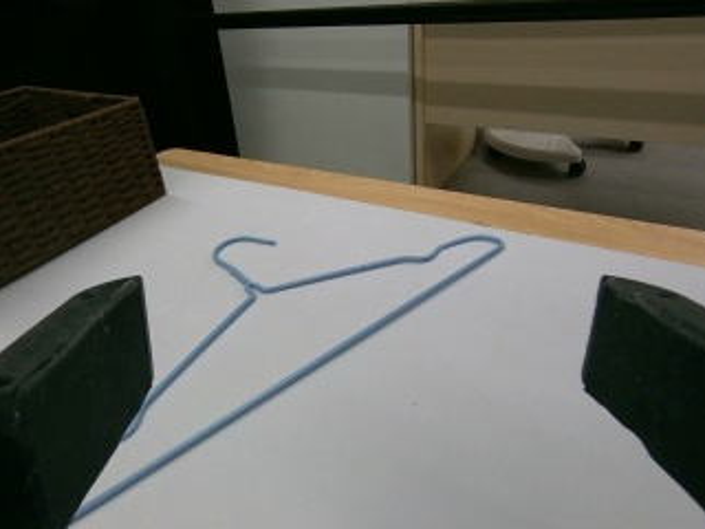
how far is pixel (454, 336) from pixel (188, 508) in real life 7.9 inches
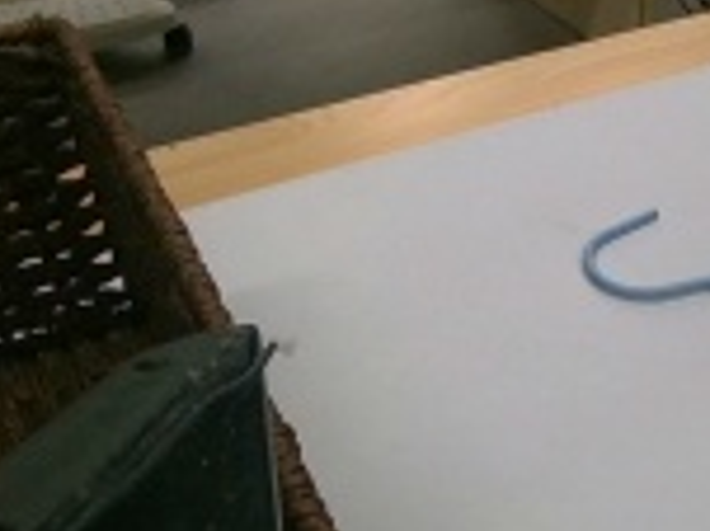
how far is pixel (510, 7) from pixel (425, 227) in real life 66.8 inches
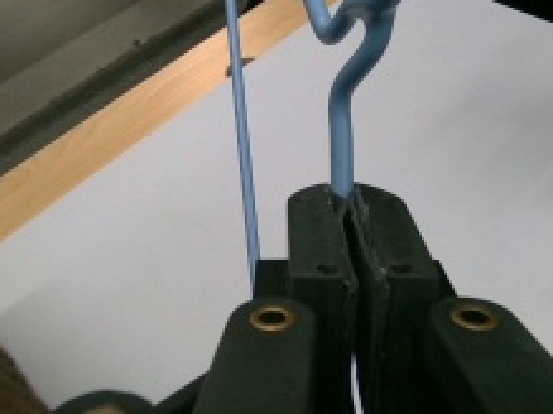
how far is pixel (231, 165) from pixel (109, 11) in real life 57.4 inches
